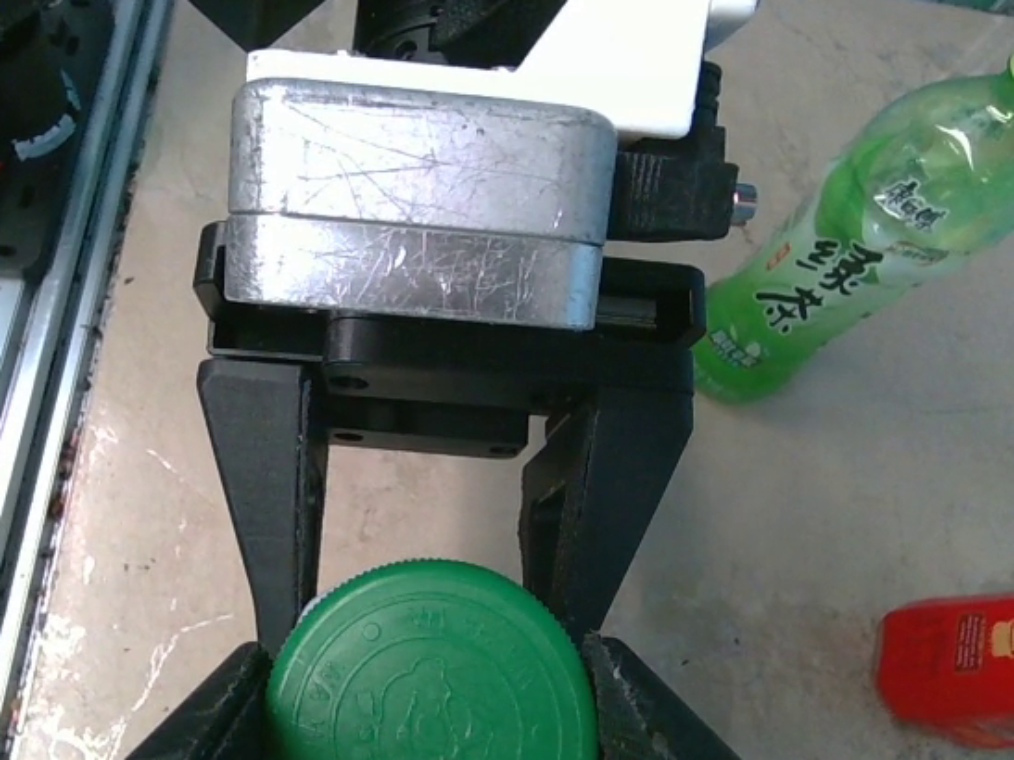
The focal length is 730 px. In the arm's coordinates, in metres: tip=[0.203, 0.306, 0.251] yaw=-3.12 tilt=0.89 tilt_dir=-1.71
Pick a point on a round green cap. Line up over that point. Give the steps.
Round green cap: pixel (434, 727)
Spot straight below the gripper: (432, 678)
Error right in the image ≈ -0.002 m
Error up in the image ≈ -0.006 m
Image right, in the arm's axes = (cos(yaw), sin(yaw)) = (cos(-3.12), sin(-3.12)) = (-1.000, -0.022)
Image up, in the arm's axes = (-sin(yaw), cos(yaw)) = (0.022, -1.000)
Move = error right × image right + error up × image up = -0.002 × (-1.000, -0.022) + (-0.006) × (0.022, -1.000) = (0.002, 0.006) m
New position = tip + move = (0.203, 0.306) + (0.002, 0.006) = (0.205, 0.312) m
Length of the move = √(0.002² + 0.006²) = 0.006 m
Already lined up (within 0.02 m)? 0.006 < 0.02, so yes
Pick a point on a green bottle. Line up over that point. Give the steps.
Green bottle: pixel (916, 195)
Spot straight below the gripper: (432, 678)
Error right in the image ≈ 0.197 m
Error up in the image ≈ 0.174 m
Image right, in the arm's axes = (cos(yaw), sin(yaw)) = (cos(-3.12), sin(-3.12)) = (-1.000, -0.022)
Image up, in the arm's axes = (-sin(yaw), cos(yaw)) = (0.022, -1.000)
Move = error right × image right + error up × image up = 0.197 × (-1.000, -0.022) + 0.174 × (0.022, -1.000) = (-0.193, -0.178) m
New position = tip + move = (0.203, 0.306) + (-0.193, -0.178) = (0.010, 0.128) m
Length of the move = √((-0.193)² + (-0.178)²) = 0.263 m
Already lined up (within 0.02 m)? 0.263 ≥ 0.02, so no
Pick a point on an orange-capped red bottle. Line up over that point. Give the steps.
Orange-capped red bottle: pixel (946, 657)
Spot straight below the gripper: (432, 678)
Error right in the image ≈ 0.274 m
Error up in the image ≈ 0.022 m
Image right, in the arm's axes = (cos(yaw), sin(yaw)) = (cos(-3.12), sin(-3.12)) = (-1.000, -0.022)
Image up, in the arm's axes = (-sin(yaw), cos(yaw)) = (0.022, -1.000)
Move = error right × image right + error up × image up = 0.274 × (-1.000, -0.022) + 0.022 × (0.022, -1.000) = (-0.274, -0.028) m
New position = tip + move = (0.203, 0.306) + (-0.274, -0.028) = (-0.071, 0.278) m
Length of the move = √((-0.274)² + (-0.028)²) = 0.275 m
Already lined up (within 0.02 m)? 0.275 ≥ 0.02, so no
